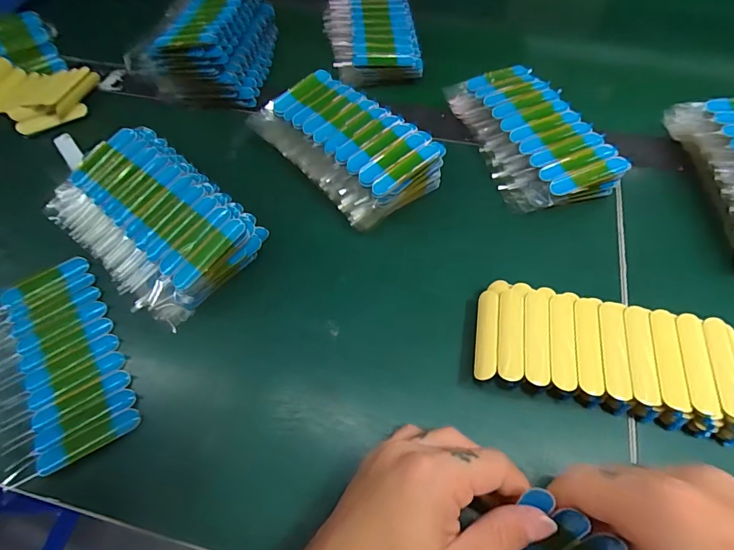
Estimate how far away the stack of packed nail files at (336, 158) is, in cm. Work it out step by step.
Edges: (293, 85), (413, 200)
Physical span: about 14.1 cm
Span in the image = sqrt((413 - 293)^2 + (200 - 85)^2) = 166 px
Focal length: about 420 px
Depth = focal length * physical span / span in the image = 420 * 14.1 / 166 = 35.7 cm
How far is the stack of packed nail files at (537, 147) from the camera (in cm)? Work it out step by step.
Edges: (467, 80), (585, 199)
Physical span: about 14.5 cm
Span in the image = sqrt((585 - 467)^2 + (199 - 80)^2) = 168 px
Depth = focal length * physical span / span in the image = 420 * 14.5 / 168 = 36.2 cm
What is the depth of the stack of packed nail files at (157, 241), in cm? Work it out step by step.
Edges: (85, 155), (217, 287)
Physical span: about 14.5 cm
Span in the image = sqrt((217 - 85)^2 + (287 - 155)^2) = 187 px
Depth = focal length * physical span / span in the image = 420 * 14.5 / 187 = 32.6 cm
